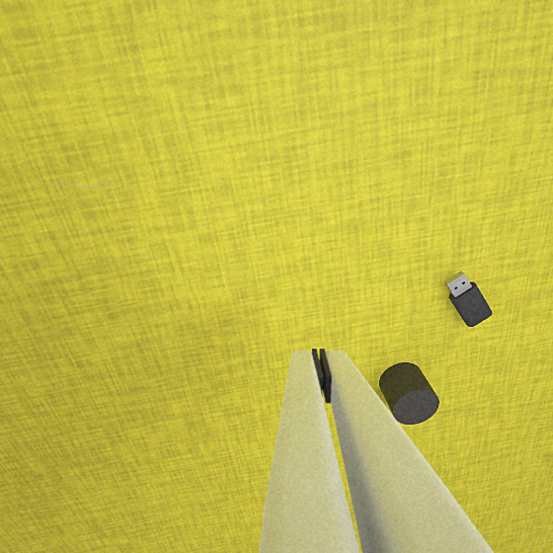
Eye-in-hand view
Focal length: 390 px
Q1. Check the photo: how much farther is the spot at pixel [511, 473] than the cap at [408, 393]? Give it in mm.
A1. 98 mm

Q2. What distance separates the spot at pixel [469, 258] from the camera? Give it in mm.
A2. 240 mm

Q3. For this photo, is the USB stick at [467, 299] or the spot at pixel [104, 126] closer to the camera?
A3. the spot at pixel [104, 126]

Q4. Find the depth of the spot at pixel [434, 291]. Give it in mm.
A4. 249 mm

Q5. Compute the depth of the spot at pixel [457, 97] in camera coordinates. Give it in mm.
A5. 196 mm

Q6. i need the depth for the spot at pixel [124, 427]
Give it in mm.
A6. 275 mm

